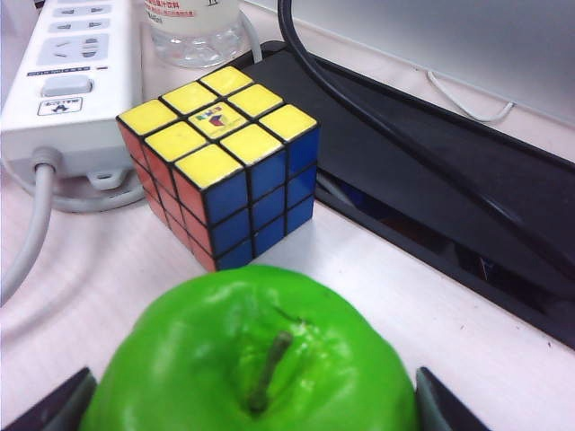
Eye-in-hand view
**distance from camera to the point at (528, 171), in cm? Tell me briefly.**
Looks like 22.0 centimeters.

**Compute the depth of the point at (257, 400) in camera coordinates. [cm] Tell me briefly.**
8.5 centimeters from the camera.

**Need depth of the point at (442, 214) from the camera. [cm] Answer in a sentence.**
It's roughly 19.6 centimeters from the lens.

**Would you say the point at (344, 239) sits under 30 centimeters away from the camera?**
Yes.

